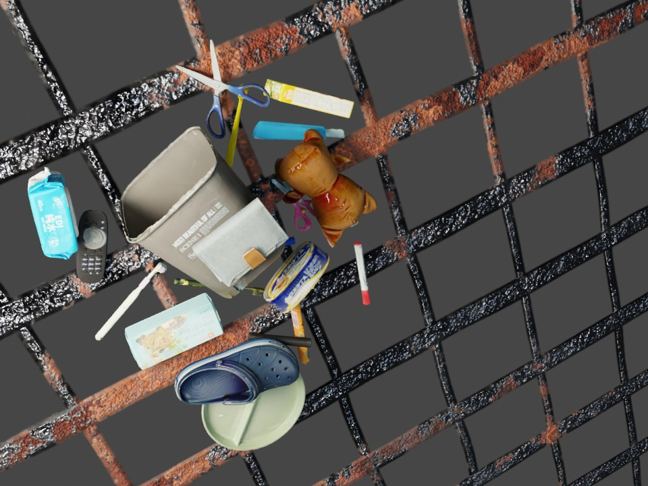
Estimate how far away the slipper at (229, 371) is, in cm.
121.2
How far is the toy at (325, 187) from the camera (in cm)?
114.8
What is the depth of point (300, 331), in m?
1.284
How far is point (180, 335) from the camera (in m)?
1.158
